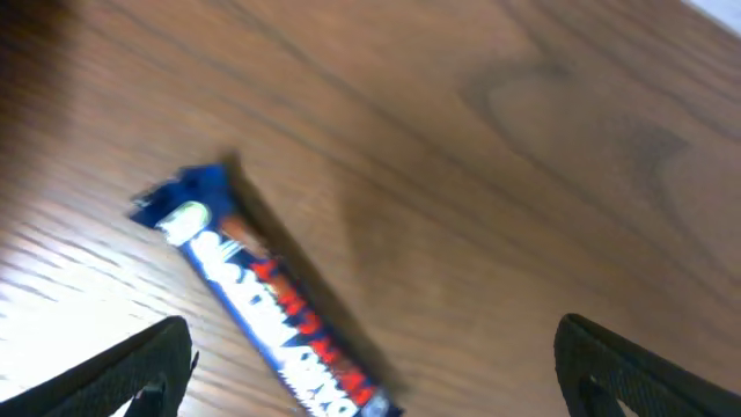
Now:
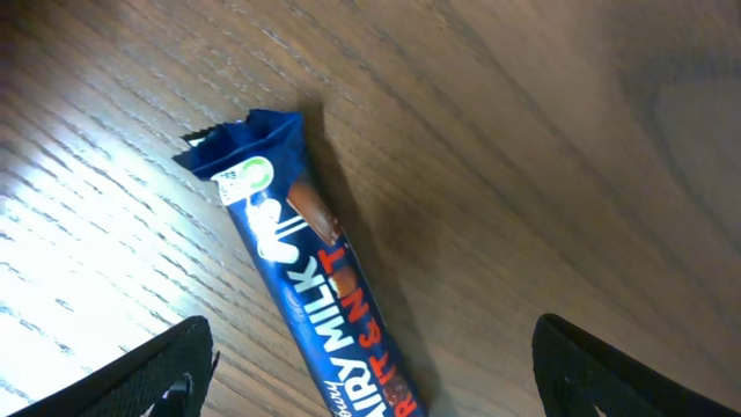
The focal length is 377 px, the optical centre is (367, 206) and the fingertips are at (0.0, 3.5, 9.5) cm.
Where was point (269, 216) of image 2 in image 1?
[210, 245]
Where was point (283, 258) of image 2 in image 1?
[226, 276]
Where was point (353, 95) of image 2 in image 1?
[263, 144]
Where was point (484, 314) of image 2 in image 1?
[412, 294]
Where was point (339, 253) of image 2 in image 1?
[271, 263]
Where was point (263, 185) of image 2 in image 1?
[201, 223]
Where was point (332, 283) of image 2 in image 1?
[269, 287]
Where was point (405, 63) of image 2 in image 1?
[296, 112]
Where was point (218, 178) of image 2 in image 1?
[161, 224]
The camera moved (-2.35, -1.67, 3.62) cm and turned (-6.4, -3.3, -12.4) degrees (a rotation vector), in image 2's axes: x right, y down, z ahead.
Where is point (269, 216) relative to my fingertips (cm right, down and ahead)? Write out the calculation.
Match in image 1: (210, 245)
Lens distortion: small
With the camera's turn undone = (210, 245) rotated by (6.4, 3.3, 12.4) degrees = (235, 171)
Shift in y = 171 - 216 = -45 px
Pixels from centre = 171 - 206 = -35 px
Depth = (focal length * move down - pixels from centre * move ahead) / shift = (377 * (-1.67) - (-35) * 3.62) / (-45) = (-629.59 - (-126.7)) / (-45) = -502.89 / (-45) = 11.2 cm
Right of the camera = (x - centre x) * depth / focal length = (269 - 367) * 11.2 / 377 = -2.9 cm
Down from the camera = (y - centre y) * depth / focal length = (216 - 206) * 11.2 / 377 = 0.3 cm
From the fingertips = (right, down, depth) - fingertips = (-2.9, 0.3, 11.2) - (0.0, 3.5, 9.5) = (-2.9, -3.2, 1.7) cm
Is that point where the fingertips would close? no
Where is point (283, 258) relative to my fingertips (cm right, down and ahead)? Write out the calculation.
Match in image 1: (226, 276)
Lens distortion: small
With the camera's turn undone = (226, 276) rotated by (6.4, 3.3, 12.4) degrees = (245, 204)
Shift in y = 204 - 258 = -54 px
Pixels from centre = 204 - 206 = -2 px
Depth = (focal length * move down - pixels from centre * move ahead) / shift = (377 * (-1.67) - (-2) * 3.62) / (-54) = (-629.59 - (-7.24)) / (-54) = -622.35 / (-54) = 11.5 cm
Right of the camera = (x - centre x) * depth / focal length = (283 - 367) * 11.5 / 377 = -2.6 cm
Down from the camera = (y - centre y) * depth / focal length = (258 - 206) * 11.5 / 377 = 1.6 cm
From the fingertips = (right, down, depth) - fingertips = (-2.6, 1.6, 11.5) - (0.0, 3.5, 9.5) = (-2.6, -1.9, 2.0) cm
Is that point where the fingertips would close? no
